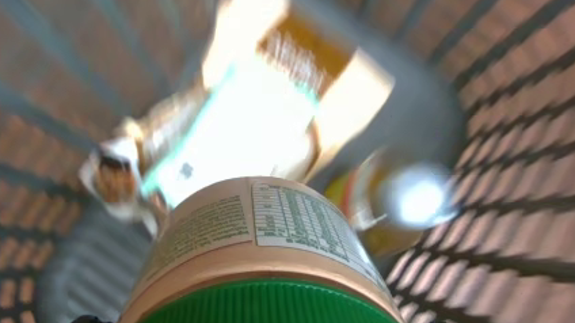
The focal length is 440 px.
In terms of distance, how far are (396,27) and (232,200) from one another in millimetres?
294

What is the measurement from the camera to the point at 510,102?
12.81 inches

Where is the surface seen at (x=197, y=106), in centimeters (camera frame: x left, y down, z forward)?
(6.6, -4.0, 32.2)

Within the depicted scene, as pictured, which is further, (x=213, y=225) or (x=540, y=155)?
(x=540, y=155)

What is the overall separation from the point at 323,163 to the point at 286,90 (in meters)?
0.07

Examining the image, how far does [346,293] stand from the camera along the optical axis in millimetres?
83

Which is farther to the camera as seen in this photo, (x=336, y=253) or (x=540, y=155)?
(x=540, y=155)

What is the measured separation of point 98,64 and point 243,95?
3.84 inches

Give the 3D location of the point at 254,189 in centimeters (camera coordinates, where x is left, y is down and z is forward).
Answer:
(0.9, 0.8, 12.0)

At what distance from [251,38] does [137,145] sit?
0.12m

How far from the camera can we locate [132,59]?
0.29 m

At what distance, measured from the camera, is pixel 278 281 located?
82 millimetres

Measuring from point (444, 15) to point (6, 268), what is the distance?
35.3cm

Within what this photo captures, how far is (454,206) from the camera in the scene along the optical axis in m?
0.32

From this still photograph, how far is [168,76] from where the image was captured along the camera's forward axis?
34.7cm

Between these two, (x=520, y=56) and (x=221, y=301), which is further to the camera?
(x=520, y=56)

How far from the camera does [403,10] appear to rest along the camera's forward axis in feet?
1.13

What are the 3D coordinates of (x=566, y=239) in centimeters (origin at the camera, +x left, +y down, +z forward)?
(-12.6, 3.6, 20.4)

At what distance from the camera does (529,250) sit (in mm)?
222

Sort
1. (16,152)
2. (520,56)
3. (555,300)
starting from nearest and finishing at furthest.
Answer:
1. (555,300)
2. (16,152)
3. (520,56)

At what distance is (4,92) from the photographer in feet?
0.66

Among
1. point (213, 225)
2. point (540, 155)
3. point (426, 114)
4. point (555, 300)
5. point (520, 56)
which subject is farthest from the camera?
point (426, 114)

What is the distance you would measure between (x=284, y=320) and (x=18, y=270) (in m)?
0.30
